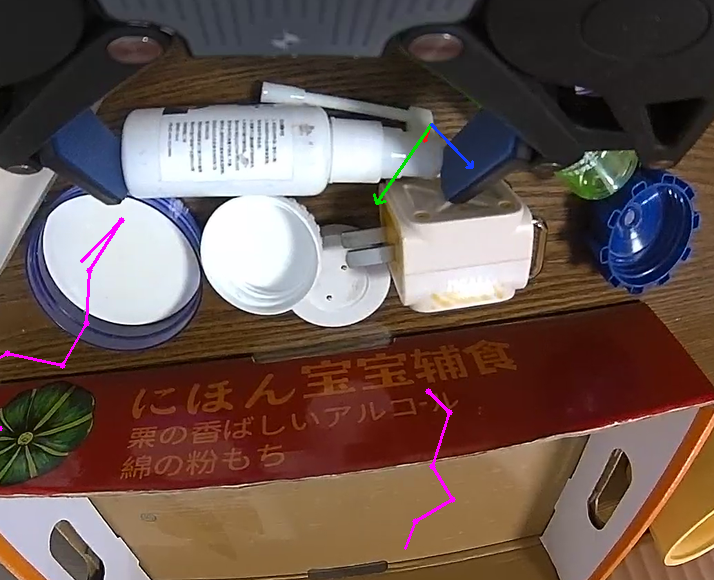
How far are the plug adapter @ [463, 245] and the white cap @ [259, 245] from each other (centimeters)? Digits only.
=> 6.8
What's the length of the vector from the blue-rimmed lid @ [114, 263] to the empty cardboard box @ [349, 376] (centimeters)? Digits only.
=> 10.0
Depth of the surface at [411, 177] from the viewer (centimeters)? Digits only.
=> 16.3
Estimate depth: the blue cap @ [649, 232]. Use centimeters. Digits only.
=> 20.1
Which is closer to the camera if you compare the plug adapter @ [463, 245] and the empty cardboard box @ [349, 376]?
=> plug adapter
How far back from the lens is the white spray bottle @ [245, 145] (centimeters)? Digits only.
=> 13.4
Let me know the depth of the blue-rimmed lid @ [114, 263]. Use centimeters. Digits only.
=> 18.0
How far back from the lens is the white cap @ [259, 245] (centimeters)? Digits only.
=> 17.3
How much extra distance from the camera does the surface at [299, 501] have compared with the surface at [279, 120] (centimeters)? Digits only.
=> 14.5
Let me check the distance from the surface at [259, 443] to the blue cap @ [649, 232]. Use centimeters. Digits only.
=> 18.4
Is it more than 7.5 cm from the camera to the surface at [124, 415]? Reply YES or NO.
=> YES
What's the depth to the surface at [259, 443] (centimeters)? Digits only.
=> 16.9
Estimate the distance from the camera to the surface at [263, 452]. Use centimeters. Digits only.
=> 16.6
